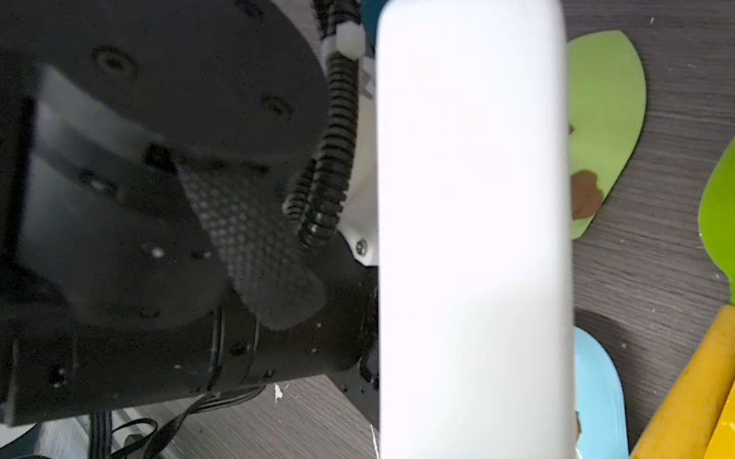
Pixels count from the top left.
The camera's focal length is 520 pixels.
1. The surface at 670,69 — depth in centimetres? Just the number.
23.1
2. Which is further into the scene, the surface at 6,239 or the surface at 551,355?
surface at 6,239
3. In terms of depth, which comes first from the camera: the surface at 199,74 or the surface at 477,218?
surface at 477,218
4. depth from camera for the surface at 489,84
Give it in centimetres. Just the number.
8.5
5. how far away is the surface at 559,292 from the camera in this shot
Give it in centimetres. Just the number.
7.5
